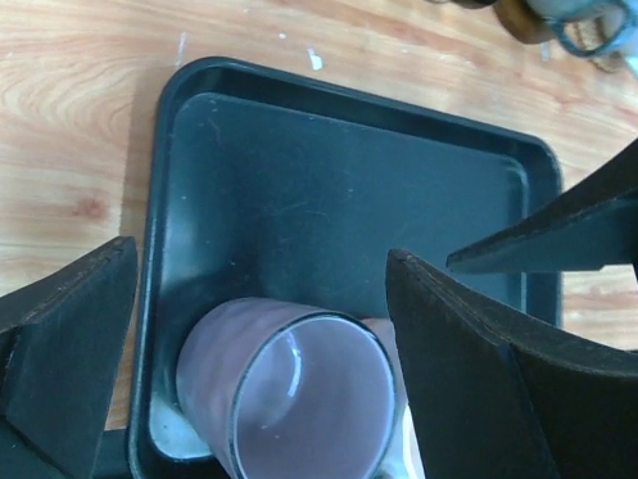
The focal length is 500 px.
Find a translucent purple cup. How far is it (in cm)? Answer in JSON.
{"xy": [286, 383], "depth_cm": 30.1}
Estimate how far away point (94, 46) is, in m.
0.268
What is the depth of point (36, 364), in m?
0.085
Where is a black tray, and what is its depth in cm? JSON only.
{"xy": [289, 180], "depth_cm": 31.9}
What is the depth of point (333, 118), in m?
0.335
